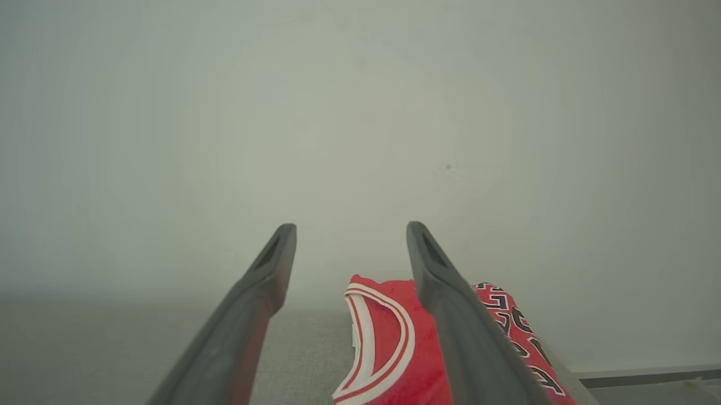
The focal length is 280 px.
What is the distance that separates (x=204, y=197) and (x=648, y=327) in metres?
1.051

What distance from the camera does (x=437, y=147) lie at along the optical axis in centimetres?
49.8

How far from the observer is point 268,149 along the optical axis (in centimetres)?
48.3

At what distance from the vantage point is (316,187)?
0.508m

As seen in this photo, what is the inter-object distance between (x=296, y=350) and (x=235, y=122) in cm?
37.8

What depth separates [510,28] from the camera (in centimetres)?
44.7

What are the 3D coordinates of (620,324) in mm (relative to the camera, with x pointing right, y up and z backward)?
(623, -244, -635)

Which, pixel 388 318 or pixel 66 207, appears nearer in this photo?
pixel 388 318

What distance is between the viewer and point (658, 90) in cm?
48.3

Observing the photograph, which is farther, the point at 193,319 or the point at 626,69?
the point at 626,69

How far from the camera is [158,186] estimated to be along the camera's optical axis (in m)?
0.492

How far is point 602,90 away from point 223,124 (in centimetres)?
67.6

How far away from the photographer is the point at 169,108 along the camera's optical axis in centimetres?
45.4

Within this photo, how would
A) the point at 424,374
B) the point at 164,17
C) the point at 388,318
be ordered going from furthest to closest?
the point at 164,17 → the point at 388,318 → the point at 424,374

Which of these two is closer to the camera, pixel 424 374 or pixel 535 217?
pixel 424 374

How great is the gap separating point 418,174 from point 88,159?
595 mm

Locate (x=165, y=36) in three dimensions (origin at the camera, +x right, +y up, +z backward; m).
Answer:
(-0.310, 0.296, -0.422)

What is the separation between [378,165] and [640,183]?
0.535 m

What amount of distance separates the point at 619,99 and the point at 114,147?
0.913 m

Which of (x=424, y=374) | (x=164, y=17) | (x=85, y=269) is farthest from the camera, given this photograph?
(x=85, y=269)

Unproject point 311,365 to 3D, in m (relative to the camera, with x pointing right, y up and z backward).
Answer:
(-0.057, -0.163, -0.314)

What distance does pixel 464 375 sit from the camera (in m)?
0.061

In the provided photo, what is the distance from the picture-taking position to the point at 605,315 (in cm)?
62.4
